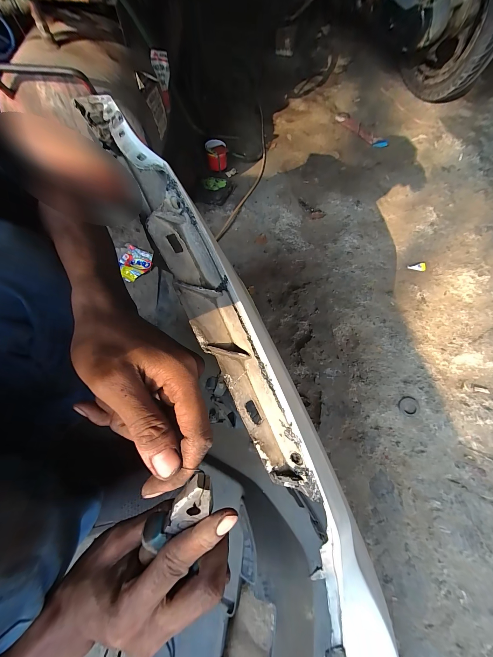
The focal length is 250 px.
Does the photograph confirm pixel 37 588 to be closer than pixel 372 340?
Yes

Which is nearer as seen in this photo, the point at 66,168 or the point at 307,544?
the point at 307,544

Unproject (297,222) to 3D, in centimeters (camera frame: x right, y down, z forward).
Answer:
(17.3, -35.8, 83.3)

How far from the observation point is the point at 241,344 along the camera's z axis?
18.1 centimetres

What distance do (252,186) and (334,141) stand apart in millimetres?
427

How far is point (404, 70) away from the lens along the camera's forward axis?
103.0cm

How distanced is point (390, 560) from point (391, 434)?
8.84 inches

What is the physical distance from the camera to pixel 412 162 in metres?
0.925

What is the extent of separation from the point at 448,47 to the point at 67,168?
137.6cm

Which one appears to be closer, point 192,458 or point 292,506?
point 192,458

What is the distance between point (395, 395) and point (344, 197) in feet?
2.245

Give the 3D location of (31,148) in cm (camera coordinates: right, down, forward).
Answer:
(-49.4, -41.4, 56.7)

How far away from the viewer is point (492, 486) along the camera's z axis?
510 mm

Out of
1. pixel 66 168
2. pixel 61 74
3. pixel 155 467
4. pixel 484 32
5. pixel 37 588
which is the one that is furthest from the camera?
pixel 484 32

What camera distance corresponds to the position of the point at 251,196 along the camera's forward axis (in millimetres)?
871

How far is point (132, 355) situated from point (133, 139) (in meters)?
0.187

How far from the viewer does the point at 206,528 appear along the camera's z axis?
0.507ft

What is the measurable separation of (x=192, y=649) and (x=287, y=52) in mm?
2187

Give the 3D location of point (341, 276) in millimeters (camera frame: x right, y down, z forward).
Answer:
(282, -154, 730)

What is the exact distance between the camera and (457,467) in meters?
0.525

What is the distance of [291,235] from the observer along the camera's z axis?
2.634ft

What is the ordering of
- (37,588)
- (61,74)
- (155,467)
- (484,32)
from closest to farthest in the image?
(155,467), (37,588), (61,74), (484,32)

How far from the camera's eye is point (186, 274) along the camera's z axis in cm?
18.6
